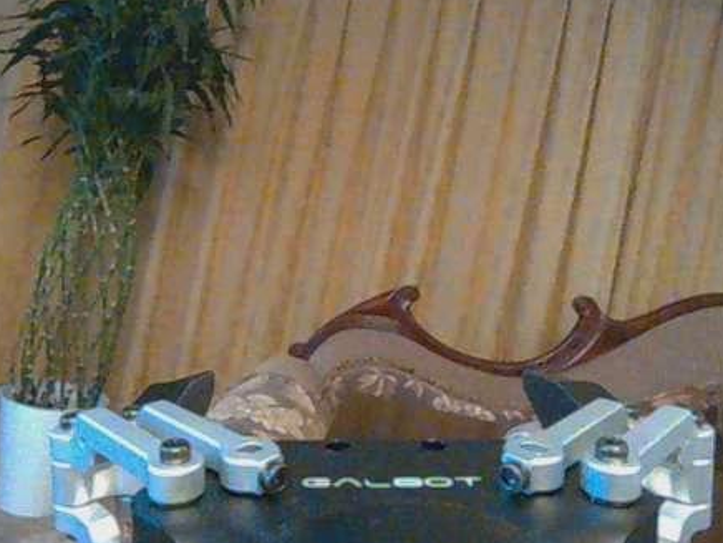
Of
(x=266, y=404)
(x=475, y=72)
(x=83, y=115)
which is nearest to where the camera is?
(x=266, y=404)

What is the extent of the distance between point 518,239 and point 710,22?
115.4 cm

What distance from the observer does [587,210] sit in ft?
8.436

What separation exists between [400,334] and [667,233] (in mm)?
1254

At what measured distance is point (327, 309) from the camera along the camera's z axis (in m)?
2.674

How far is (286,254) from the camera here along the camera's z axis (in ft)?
8.849

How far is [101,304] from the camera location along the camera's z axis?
2129 millimetres

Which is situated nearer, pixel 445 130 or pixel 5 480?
pixel 5 480

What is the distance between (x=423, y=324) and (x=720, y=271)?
1.185 metres

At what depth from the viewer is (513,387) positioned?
206.1cm

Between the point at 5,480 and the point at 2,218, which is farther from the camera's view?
the point at 2,218

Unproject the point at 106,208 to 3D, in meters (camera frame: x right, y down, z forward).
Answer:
(-0.787, -0.195, 1.980)

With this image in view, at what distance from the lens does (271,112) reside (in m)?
2.658

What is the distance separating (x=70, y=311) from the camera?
2118 mm

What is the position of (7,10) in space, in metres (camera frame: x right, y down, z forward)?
(-1.440, -1.059, 2.529)

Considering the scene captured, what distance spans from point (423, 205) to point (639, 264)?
88.7 cm

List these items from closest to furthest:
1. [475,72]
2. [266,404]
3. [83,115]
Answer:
[266,404]
[83,115]
[475,72]

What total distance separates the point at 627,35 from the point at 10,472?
2.673 m

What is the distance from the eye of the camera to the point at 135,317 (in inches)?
106.03

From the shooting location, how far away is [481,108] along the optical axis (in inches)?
102.53

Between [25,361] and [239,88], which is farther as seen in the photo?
[239,88]

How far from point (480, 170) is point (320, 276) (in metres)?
0.774

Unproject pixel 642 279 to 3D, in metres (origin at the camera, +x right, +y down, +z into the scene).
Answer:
(1.115, 0.030, 2.632)
